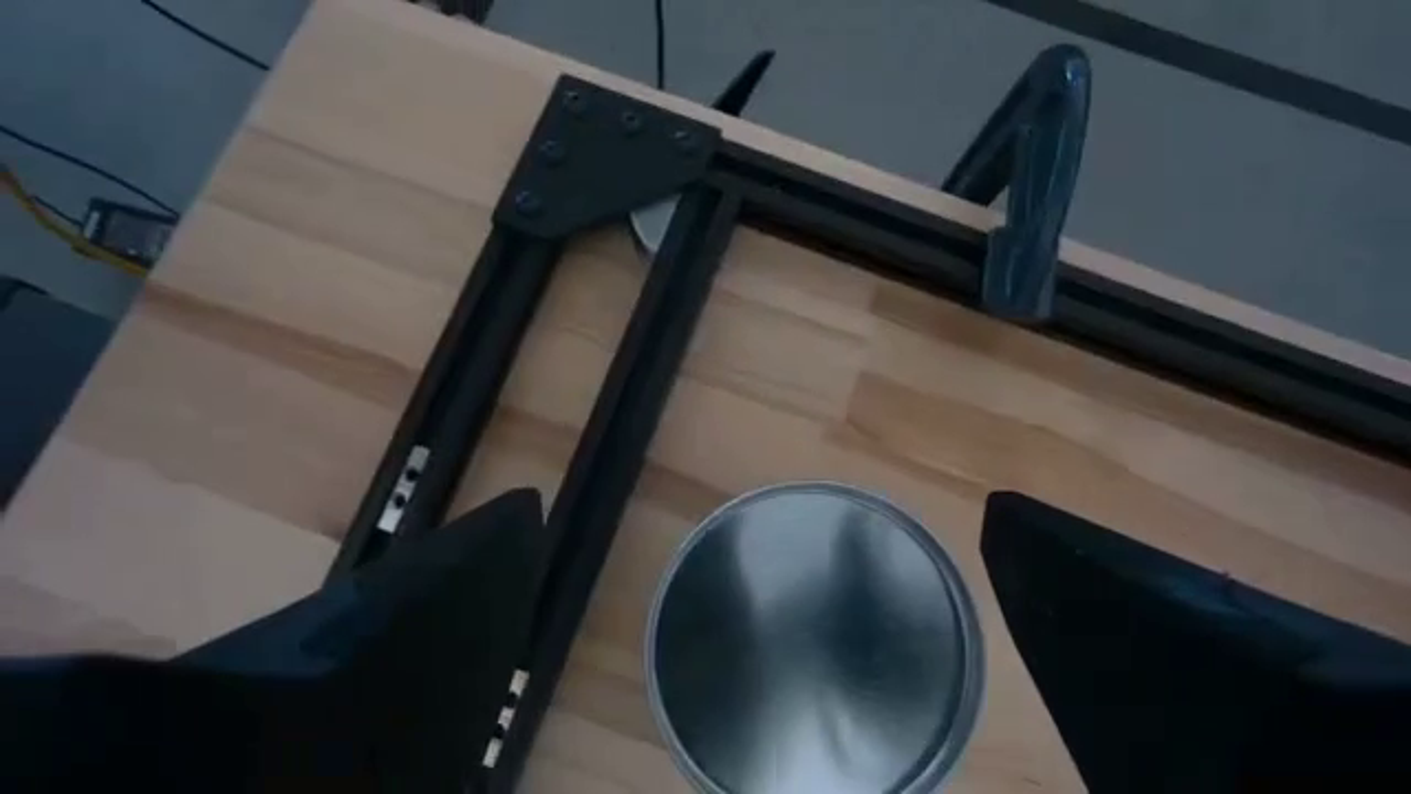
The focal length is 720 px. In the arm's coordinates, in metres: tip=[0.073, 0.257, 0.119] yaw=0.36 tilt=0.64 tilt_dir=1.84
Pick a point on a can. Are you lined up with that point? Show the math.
Can: at (816, 653)
Going straight down, the gripper lands at: (750, 547)
Gap right in the picture ≈ 0.013 m
Gap up in the picture ≈ -0.020 m
Picture right, in the arm's axes = (cos(yaw), sin(yaw)) = (cos(0.36), sin(0.36)) = (0.936, 0.352)
Picture up, in the arm's axes = (-sin(yaw), cos(yaw)) = (-0.352, 0.936)
Move = gap right * picture right + gap up * picture up = 0.013 * (0.936, 0.352) + (-0.020) * (-0.352, 0.936) = (0.019, -0.014) m
Goal = tip + move = (0.073, 0.257) + (0.019, -0.014) = (0.092, 0.243) m
Distance to move = sqrt(0.019^2 + (-0.014)^2) = 0.024 m
Lined up (within 0.02 m)? 0.024 >= 0.02, so no
